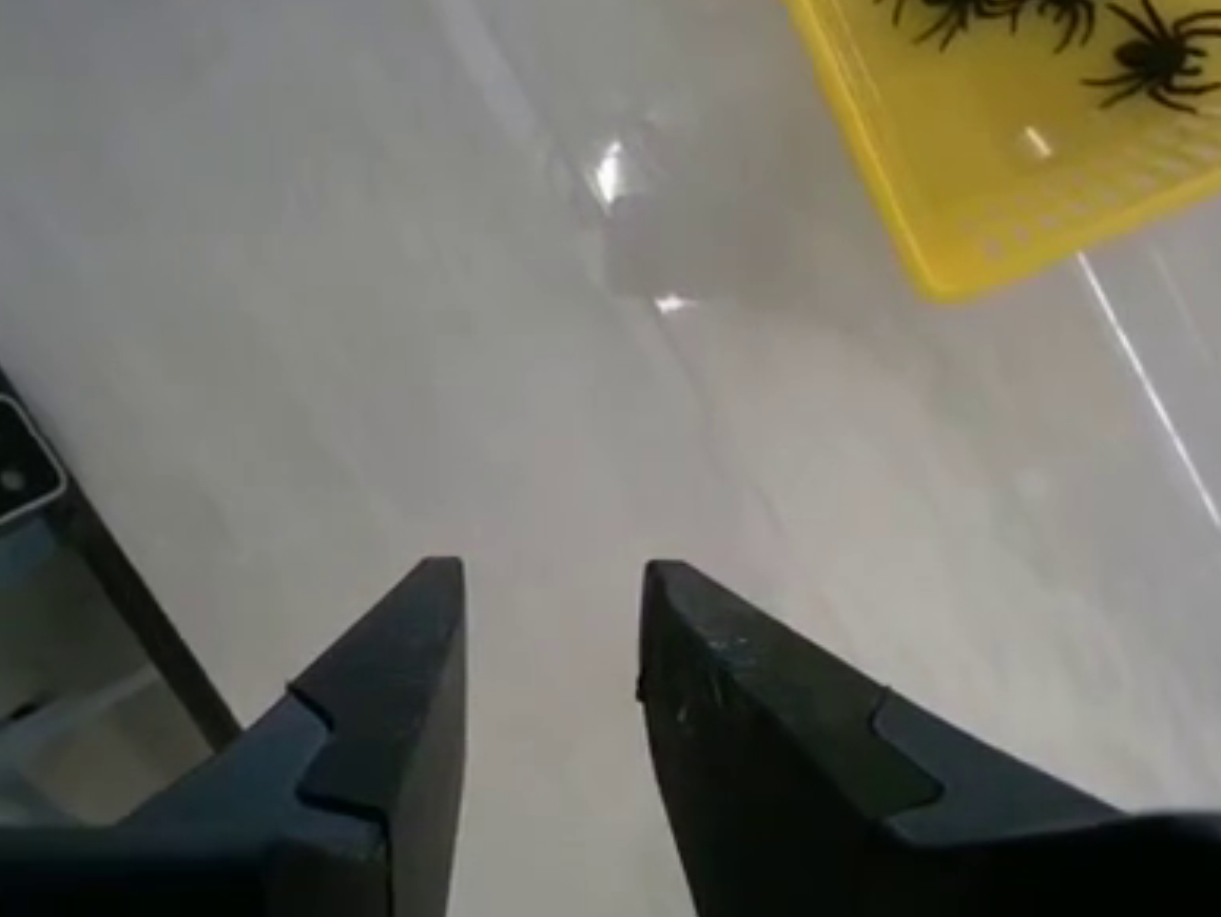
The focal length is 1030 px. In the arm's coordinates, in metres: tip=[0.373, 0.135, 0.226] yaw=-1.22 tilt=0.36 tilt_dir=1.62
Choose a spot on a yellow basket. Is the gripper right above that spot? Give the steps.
Yellow basket: pixel (1013, 175)
Spot straight below the gripper: (761, 328)
Offset right in the image ~ 0.064 m
Offset up in the image ~ 0.047 m
Image right, in the arm's axes = (cos(yaw), sin(yaw)) = (cos(-1.22), sin(-1.22)) = (0.344, -0.939)
Image up, in the arm's axes = (-sin(yaw), cos(yaw)) = (0.939, 0.344)
Move = offset right * image right + offset up * image up = 0.064 * (0.344, -0.939) + 0.047 * (0.939, 0.344) = (0.066, -0.044) m
Goal = tip + move = (0.373, 0.135) + (0.066, -0.044) = (0.439, 0.091) m
Length of the move = sqrt(0.066**2 + (-0.044)**2) = 0.079 m
Lined up (within 0.02 m)? 0.079 >= 0.02, so no
